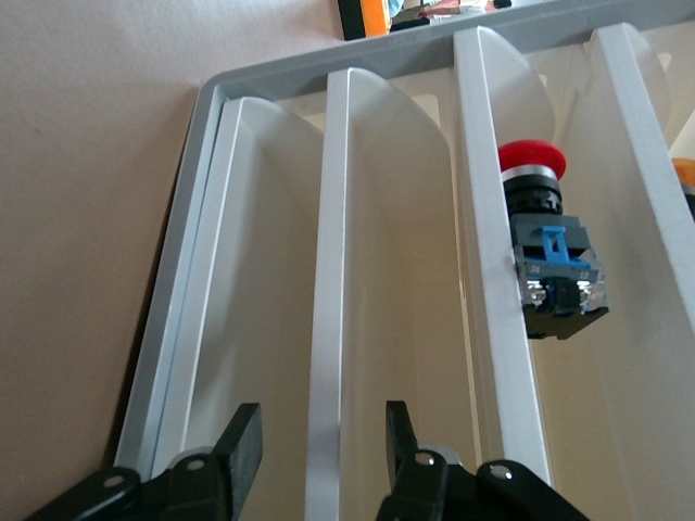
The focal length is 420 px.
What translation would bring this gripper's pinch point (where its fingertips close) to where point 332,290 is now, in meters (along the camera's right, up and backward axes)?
(0.003, 0.052, -0.009)

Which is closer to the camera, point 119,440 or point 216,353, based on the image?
point 119,440

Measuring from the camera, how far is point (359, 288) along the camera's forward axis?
20.5 cm

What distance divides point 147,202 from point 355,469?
0.152 m

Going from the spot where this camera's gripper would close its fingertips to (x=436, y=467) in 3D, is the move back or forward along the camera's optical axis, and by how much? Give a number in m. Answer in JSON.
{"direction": "back", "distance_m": 0.053}

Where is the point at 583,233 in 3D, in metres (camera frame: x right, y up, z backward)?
(0.086, 0.012, -0.155)

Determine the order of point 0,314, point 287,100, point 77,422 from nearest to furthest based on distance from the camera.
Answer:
point 0,314
point 77,422
point 287,100

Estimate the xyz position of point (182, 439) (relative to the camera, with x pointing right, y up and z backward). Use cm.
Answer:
(-6.9, -7.2, -17.3)

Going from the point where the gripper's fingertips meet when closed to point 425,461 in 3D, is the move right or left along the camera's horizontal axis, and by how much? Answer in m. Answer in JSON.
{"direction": "right", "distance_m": 0.030}

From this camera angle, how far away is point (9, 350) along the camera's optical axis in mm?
133

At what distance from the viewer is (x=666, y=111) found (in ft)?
0.794

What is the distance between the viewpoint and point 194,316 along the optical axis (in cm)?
19.3

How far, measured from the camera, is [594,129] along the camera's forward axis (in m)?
0.206

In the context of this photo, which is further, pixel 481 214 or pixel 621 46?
pixel 621 46

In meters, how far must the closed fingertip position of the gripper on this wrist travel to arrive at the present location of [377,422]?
0.056

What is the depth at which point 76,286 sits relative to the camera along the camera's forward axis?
158 mm

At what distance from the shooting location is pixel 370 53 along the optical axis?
0.729 ft

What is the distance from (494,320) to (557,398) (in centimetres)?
14.7

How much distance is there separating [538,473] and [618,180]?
0.132 m

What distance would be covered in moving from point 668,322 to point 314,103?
20.3 cm

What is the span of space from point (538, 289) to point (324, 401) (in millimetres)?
87

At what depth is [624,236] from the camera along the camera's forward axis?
0.180 meters

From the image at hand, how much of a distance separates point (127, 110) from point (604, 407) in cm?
26.3

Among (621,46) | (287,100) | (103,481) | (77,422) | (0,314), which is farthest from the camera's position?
(287,100)

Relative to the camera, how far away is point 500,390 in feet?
0.441

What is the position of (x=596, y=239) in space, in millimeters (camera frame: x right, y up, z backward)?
(121, 13, -205)

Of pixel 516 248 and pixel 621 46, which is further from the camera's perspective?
pixel 621 46
